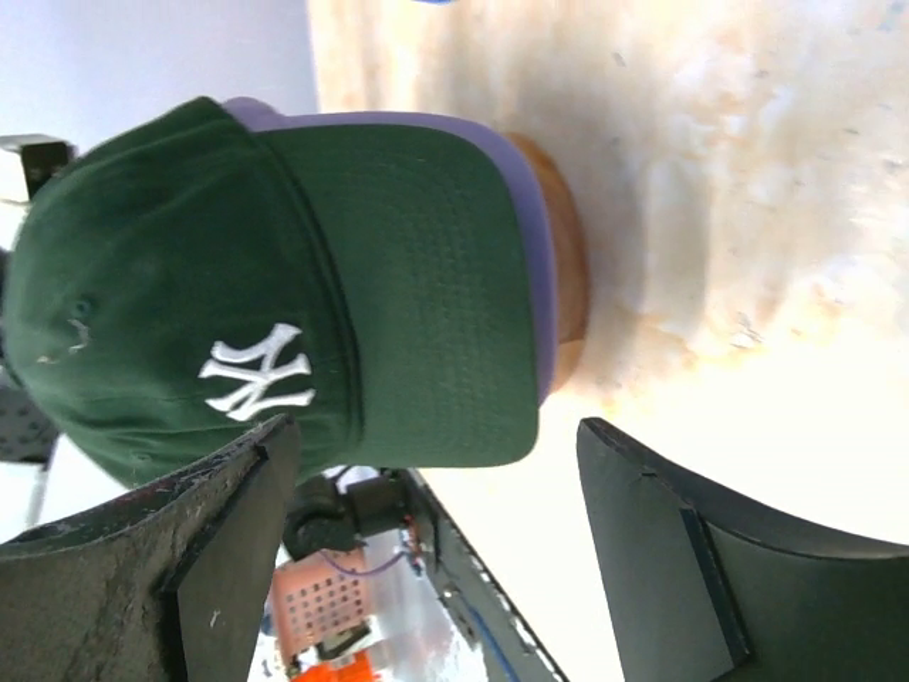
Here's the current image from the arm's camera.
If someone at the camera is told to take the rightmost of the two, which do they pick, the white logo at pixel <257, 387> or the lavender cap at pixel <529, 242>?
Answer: the lavender cap
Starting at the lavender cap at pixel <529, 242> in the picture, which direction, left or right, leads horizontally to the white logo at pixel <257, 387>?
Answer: left
